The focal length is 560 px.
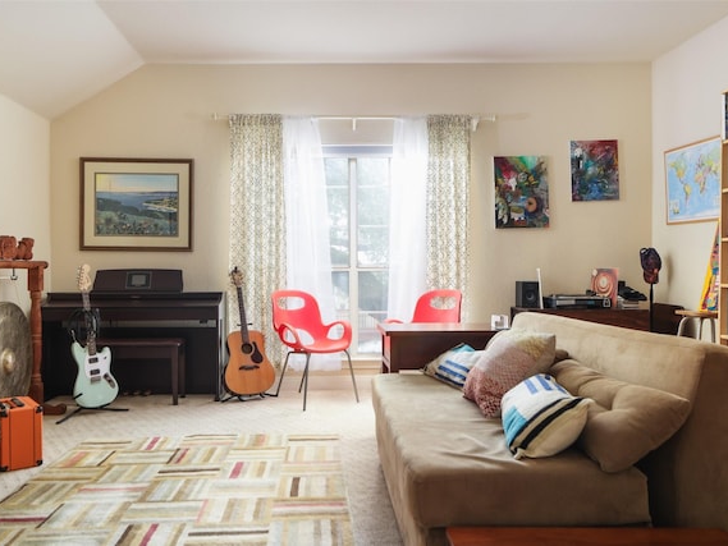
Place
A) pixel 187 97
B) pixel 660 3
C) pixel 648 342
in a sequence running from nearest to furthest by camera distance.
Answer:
1. pixel 648 342
2. pixel 660 3
3. pixel 187 97

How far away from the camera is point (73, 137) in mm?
4694

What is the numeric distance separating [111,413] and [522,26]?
4090 millimetres

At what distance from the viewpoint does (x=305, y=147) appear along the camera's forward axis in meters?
4.78

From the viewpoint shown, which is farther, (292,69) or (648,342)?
(292,69)

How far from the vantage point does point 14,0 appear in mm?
3203

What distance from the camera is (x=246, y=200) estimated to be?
473 centimetres

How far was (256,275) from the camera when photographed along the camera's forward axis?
474 centimetres

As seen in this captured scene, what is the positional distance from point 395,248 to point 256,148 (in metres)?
1.45

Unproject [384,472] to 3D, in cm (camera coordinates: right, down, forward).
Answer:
(9, 91, 257)

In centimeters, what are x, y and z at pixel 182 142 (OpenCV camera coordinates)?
(-155, -111, 477)

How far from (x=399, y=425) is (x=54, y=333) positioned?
351 centimetres

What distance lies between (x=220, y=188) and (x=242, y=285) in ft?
2.85

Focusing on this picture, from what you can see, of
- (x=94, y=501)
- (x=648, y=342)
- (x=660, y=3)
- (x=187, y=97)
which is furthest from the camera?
(x=187, y=97)

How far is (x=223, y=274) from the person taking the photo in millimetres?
4803

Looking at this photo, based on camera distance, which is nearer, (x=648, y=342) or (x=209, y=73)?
(x=648, y=342)

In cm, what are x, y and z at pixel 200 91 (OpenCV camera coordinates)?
(-140, -155, 478)

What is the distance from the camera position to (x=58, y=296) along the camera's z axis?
4.41 metres

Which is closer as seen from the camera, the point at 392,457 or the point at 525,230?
the point at 392,457

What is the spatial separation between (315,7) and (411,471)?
3.21 meters

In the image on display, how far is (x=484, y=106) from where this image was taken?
4.90m

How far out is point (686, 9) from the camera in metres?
3.92

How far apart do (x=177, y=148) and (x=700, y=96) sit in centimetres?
416
